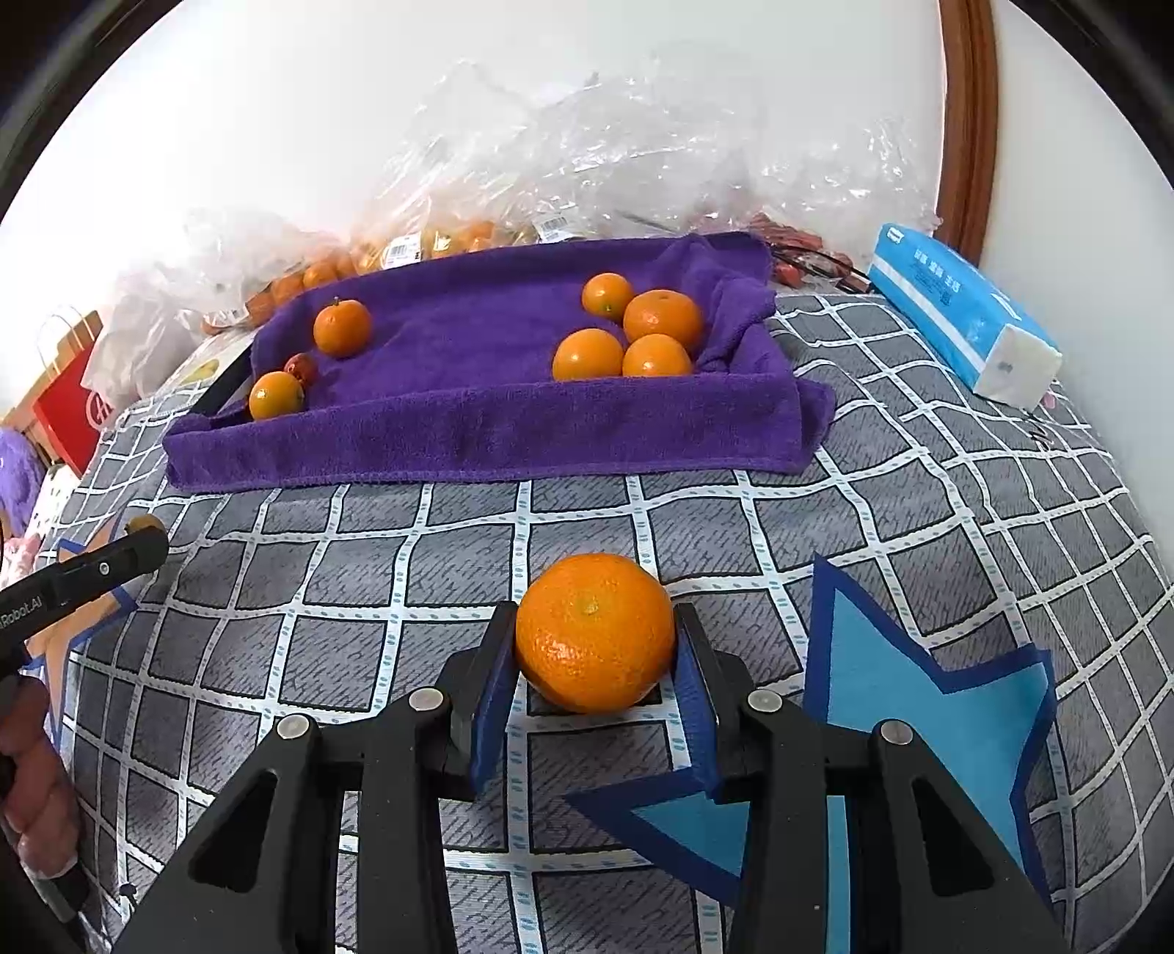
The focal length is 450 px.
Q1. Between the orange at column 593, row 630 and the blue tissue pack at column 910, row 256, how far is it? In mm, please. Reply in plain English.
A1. Estimated: 334mm.

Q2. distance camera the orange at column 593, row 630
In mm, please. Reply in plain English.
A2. Around 97mm.

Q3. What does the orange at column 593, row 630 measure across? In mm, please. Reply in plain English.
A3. I'd put it at 37mm.

